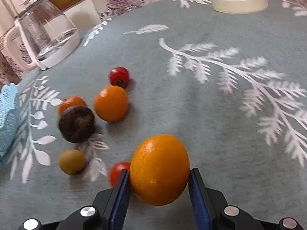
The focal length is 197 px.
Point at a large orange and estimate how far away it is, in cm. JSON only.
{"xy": [160, 169], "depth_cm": 10.4}
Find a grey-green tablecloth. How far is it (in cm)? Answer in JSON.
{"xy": [226, 137], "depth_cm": 15.5}
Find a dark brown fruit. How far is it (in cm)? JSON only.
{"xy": [76, 124], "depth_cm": 19.7}
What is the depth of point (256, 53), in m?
0.21
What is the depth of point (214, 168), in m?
0.14
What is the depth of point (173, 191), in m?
0.11
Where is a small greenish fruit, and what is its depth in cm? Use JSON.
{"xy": [72, 161], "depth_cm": 17.5}
